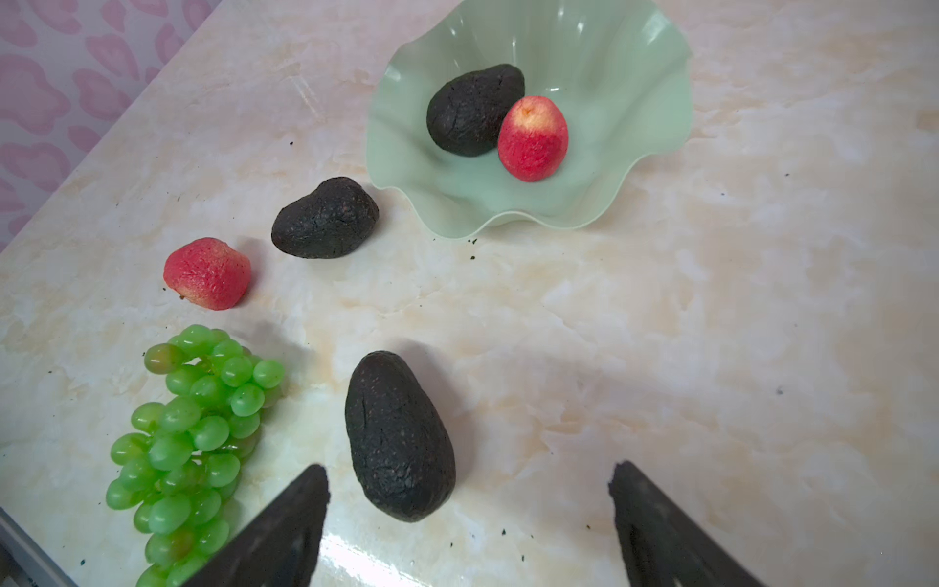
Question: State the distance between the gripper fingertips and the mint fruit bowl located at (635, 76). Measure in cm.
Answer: 27.4 cm

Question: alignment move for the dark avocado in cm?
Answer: 0.8 cm right, 9.2 cm up

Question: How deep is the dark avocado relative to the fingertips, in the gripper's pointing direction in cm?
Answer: 22.2 cm

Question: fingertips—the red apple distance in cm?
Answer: 20.9 cm

